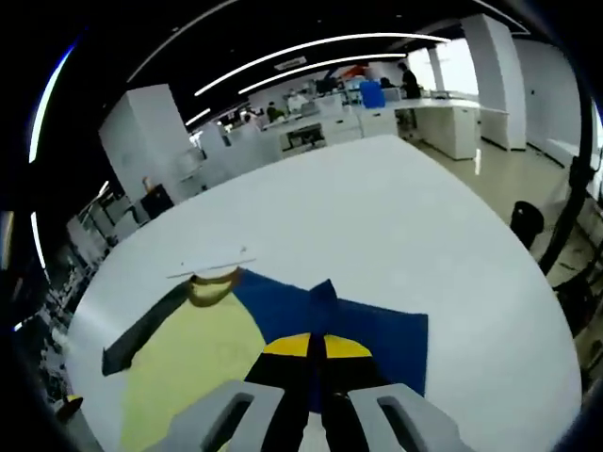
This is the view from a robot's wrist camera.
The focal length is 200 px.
The distance between the camera and pixel <356, 84> comes out to four hundred centimetres.
In camera coordinates, pixel <437, 355> has a depth of fifteen centimetres.
Comparing how far pixel <444, 137> and pixel <419, 137> are from the camera, the farther is pixel <419, 137>.
In the real scene, pixel <203, 253> and pixel <156, 174> are separated by two hundred fifty-nine centimetres, point to point.
